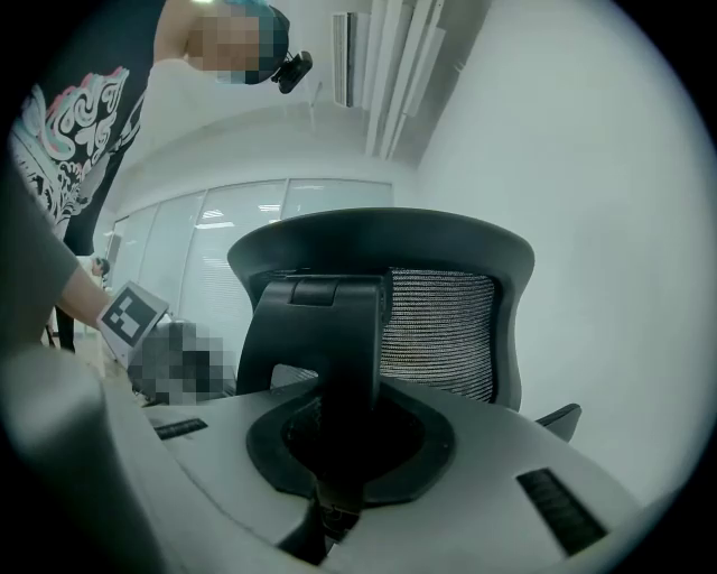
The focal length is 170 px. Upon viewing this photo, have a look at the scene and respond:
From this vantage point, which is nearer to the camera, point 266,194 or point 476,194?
point 476,194

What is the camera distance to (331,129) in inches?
63.11

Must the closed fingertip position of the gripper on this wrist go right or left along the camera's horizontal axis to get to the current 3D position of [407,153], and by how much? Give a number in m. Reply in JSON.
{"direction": "right", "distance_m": 0.566}

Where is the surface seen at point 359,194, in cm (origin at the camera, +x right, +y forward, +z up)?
(0.2, 154.2, 89.8)

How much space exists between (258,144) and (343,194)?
1398mm

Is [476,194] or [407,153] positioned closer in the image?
[476,194]

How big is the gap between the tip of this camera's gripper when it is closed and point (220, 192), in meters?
2.374

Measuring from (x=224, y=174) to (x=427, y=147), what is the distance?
89.85 inches

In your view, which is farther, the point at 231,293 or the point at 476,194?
the point at 231,293

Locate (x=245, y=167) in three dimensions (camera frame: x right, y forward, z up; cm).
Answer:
(-130.9, 150.8, 137.3)

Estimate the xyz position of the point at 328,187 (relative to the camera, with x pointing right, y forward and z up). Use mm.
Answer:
(-299, 1536, 979)

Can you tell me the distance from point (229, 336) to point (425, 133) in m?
2.790

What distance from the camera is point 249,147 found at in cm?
153.6

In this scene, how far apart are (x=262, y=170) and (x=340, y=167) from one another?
34.14 inches

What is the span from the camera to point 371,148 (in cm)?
151.1

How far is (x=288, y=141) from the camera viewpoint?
1.565 meters

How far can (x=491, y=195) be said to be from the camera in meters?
0.638

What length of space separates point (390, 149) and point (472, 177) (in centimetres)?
114.1

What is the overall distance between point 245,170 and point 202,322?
5.621 feet

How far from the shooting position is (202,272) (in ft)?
4.492

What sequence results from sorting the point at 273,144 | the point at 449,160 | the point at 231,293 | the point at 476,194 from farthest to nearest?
the point at 273,144
the point at 231,293
the point at 449,160
the point at 476,194

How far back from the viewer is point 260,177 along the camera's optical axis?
150.2 cm

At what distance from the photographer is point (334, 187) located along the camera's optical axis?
1.539m

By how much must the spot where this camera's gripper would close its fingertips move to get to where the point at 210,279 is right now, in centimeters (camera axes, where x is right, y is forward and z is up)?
(-147.4, 125.9, 11.6)

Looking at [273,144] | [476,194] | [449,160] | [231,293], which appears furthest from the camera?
[273,144]

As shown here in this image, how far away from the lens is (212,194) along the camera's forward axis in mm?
1461
